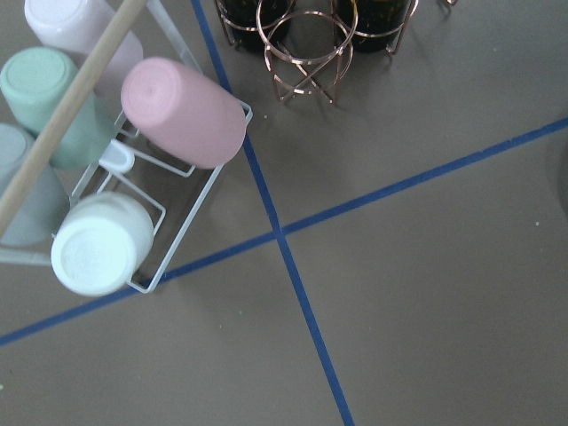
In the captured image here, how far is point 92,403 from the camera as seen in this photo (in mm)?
437

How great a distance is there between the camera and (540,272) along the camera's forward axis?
1.392 feet

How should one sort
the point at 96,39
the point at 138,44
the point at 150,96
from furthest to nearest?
1. the point at 138,44
2. the point at 96,39
3. the point at 150,96

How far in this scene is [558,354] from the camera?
1.360ft

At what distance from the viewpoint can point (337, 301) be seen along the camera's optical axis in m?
0.434

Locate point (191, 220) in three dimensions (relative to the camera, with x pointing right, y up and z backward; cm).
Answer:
(-10.2, -0.6, -45.1)

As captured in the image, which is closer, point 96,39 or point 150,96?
point 150,96

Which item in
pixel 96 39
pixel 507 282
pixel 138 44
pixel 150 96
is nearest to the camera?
pixel 150 96

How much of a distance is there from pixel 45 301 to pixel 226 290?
0.661ft

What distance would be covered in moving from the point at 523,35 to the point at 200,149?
37.9 centimetres

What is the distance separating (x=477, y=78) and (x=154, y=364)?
46.6 centimetres

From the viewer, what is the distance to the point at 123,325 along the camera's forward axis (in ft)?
1.460

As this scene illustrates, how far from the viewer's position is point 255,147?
0.459 metres

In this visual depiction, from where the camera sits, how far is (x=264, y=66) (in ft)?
1.540

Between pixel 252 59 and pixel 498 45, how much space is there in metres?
0.274

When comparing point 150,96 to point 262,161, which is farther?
point 262,161

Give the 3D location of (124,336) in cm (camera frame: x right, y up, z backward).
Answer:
(-17.2, -13.0, -44.3)

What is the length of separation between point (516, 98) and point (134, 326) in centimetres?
48.1

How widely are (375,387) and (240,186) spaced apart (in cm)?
25.3

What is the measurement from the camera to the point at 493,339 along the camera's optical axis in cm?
42.0

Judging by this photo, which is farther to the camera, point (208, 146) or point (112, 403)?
point (112, 403)

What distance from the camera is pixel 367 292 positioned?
0.434m

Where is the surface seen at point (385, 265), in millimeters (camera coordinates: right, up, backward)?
(107, -53, -436)
